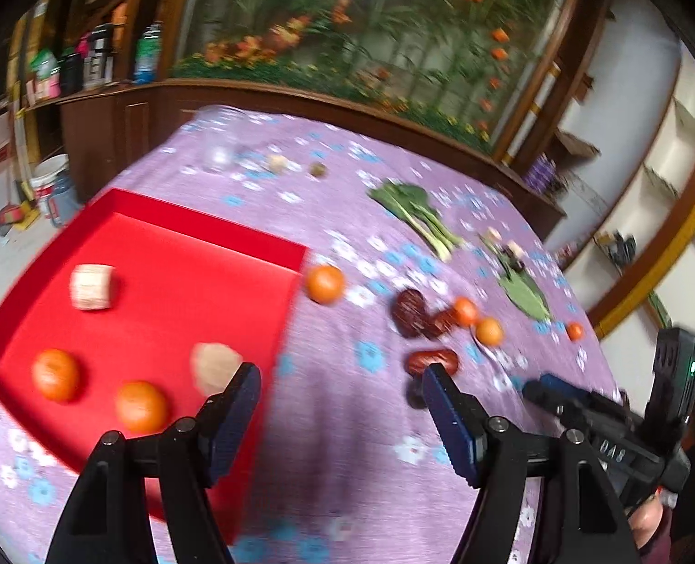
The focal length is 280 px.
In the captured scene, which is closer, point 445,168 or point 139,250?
point 139,250

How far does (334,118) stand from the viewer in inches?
44.85

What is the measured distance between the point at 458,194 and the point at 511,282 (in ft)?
0.946

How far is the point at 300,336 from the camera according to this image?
222 millimetres

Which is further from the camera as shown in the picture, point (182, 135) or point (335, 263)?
point (182, 135)

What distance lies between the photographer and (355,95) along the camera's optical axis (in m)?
1.119

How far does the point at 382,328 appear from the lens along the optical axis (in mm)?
254

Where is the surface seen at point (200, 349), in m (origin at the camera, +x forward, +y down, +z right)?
(0.156, 0.042, -0.092)

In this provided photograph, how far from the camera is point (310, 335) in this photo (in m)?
0.226

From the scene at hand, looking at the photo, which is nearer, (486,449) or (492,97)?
(486,449)

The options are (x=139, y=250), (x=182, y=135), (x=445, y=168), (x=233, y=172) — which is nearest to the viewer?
(x=139, y=250)

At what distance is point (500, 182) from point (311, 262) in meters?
1.515

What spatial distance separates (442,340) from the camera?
267 mm

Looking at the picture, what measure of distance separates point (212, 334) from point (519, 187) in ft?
5.422

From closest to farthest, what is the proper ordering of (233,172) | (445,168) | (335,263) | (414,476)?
(414,476), (335,263), (233,172), (445,168)

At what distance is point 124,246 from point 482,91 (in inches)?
63.96

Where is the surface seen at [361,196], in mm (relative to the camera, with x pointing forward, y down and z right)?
(419, -131, 22)

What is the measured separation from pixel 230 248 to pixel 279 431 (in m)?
0.172

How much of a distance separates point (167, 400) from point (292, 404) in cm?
8.8

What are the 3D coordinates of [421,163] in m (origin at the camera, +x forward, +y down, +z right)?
(0.642, -0.295, 0.184)

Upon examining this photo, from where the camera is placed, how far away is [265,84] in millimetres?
1002

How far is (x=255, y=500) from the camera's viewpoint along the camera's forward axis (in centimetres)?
12.6

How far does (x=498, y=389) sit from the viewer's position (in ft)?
0.802
